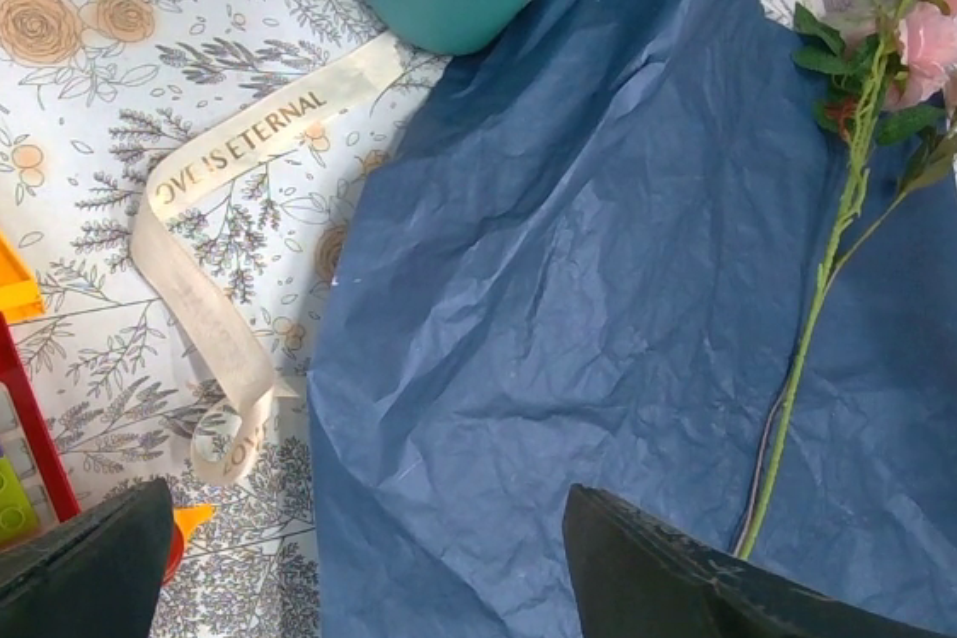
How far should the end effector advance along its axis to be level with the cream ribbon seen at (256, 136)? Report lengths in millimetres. 259
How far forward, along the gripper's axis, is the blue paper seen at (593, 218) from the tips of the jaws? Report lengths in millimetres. 255
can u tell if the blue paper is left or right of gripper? right
